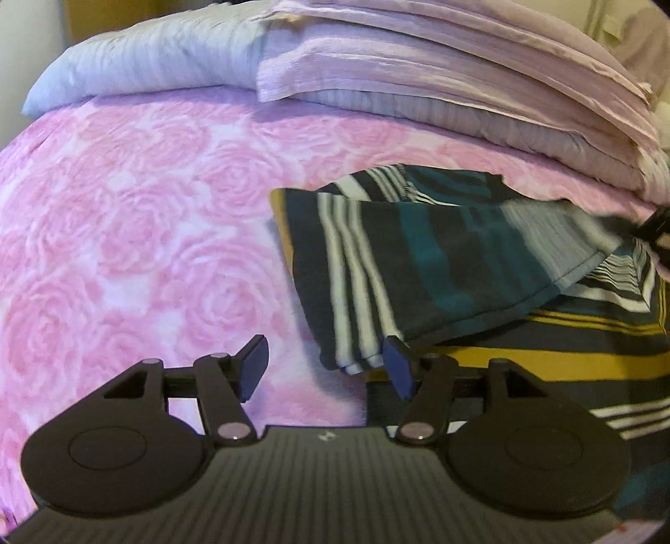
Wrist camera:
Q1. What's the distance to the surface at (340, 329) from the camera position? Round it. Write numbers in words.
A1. Eighteen centimetres

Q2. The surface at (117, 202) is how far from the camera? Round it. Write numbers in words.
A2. Twenty-eight centimetres

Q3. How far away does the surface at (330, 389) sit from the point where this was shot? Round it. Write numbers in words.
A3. Nineteen centimetres

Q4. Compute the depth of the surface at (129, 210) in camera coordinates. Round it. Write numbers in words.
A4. Twenty-seven centimetres

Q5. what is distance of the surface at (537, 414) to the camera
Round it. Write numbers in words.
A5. Six centimetres

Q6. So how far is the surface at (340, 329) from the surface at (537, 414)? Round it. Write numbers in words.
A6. Thirteen centimetres

